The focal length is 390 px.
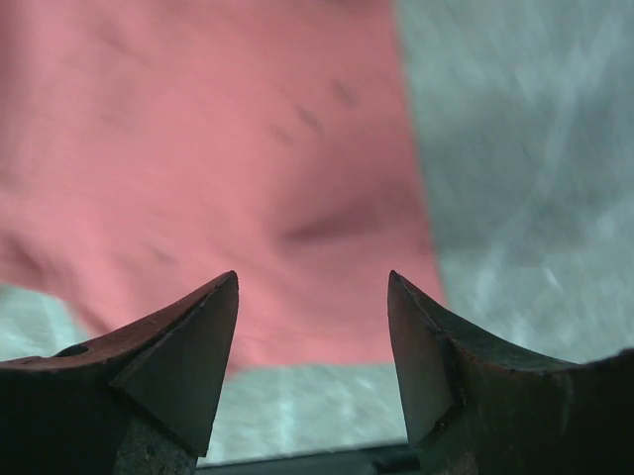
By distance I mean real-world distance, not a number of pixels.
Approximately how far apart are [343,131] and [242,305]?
0.317 feet

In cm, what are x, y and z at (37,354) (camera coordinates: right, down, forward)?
(-16.6, 6.9, 22.2)

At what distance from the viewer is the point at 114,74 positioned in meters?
0.144

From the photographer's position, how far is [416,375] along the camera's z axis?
3.94 inches

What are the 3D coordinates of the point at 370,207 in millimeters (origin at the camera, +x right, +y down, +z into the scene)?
(19, -11, 158)

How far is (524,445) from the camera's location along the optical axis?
52 millimetres

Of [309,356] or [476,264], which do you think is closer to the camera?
[476,264]

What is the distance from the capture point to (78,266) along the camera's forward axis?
0.188 meters

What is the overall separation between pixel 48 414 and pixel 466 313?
0.528 ft

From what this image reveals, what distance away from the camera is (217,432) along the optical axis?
236 millimetres

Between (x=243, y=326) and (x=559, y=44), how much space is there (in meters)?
0.173

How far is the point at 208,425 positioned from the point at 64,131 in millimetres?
129

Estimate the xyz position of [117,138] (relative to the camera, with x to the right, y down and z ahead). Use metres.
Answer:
(-0.084, -0.039, 0.156)

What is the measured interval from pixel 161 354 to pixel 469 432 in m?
0.062

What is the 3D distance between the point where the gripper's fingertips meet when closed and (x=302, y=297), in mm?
35

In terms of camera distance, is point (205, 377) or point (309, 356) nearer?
point (205, 377)

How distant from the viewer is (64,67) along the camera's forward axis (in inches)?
5.72

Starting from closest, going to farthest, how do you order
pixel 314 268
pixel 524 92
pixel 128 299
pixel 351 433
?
1. pixel 524 92
2. pixel 314 268
3. pixel 128 299
4. pixel 351 433

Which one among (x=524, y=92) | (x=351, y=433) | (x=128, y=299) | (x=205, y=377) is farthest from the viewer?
(x=351, y=433)

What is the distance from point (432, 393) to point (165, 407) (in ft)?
0.191

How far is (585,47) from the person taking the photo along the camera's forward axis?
124 mm

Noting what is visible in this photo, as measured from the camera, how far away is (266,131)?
14.8 centimetres

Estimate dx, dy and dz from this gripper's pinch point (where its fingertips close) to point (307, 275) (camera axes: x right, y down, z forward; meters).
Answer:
(-0.003, 0.000, 0.027)

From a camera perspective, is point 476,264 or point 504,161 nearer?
point 504,161

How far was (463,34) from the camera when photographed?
4.97 inches

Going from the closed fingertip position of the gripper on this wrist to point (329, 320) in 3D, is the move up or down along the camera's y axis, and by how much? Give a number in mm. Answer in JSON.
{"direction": "down", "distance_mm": 22}

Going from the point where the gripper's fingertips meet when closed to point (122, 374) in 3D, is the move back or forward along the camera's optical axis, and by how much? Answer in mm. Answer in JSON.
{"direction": "back", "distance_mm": 83}
